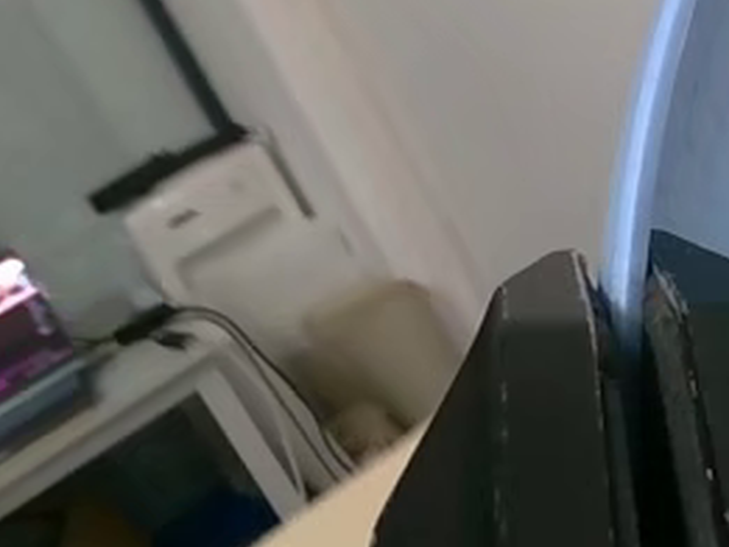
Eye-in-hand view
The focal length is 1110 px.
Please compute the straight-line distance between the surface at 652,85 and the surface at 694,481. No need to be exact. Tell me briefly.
They're about 3cm apart.
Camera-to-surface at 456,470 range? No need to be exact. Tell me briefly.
The camera is 7cm from the surface at 456,470.
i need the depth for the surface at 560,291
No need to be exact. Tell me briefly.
Around 8cm.
